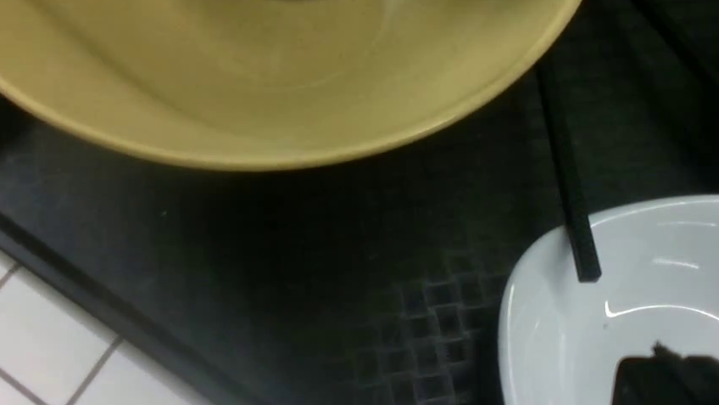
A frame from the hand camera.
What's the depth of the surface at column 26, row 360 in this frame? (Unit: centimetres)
~27.5 cm
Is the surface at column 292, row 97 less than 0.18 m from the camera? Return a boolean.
false
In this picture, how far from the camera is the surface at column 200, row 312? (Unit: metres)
~0.278 m
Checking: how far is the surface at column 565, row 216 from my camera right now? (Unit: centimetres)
~26.0 cm
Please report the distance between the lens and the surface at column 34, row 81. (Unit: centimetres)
~22.6 cm
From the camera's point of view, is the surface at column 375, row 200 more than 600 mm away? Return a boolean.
false
